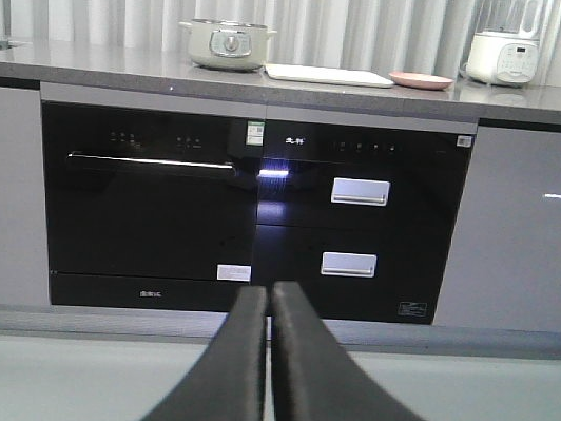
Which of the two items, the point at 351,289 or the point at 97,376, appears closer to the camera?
the point at 97,376

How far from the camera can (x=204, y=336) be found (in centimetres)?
164.4

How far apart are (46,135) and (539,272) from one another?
4.833 feet

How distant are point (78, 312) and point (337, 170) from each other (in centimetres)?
87.8

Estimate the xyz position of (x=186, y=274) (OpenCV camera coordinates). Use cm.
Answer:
(-27.9, 19.0, 155.0)

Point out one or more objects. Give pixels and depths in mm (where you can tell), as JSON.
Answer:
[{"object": "pink plate", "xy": [421, 81], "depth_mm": 1551}, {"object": "cream pot", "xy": [225, 45], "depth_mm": 1474}, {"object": "white blender", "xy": [508, 36], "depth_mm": 1777}, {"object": "grey counter", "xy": [98, 62]}, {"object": "tray", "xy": [327, 75], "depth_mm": 1605}]

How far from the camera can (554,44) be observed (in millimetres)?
1971

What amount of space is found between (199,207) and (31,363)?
0.633 meters

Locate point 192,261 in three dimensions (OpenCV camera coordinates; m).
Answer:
(-0.258, 0.149, 1.534)

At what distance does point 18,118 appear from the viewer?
4.348 feet

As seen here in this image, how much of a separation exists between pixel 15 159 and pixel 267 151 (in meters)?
0.666

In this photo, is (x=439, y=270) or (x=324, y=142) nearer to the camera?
(x=324, y=142)

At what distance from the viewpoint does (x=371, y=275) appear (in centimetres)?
160.7

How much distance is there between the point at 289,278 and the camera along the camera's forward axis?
158.9 centimetres

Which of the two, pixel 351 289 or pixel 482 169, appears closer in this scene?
pixel 482 169

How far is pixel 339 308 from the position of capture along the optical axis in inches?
64.86

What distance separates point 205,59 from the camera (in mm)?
1512

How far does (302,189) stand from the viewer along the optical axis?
147.8 centimetres
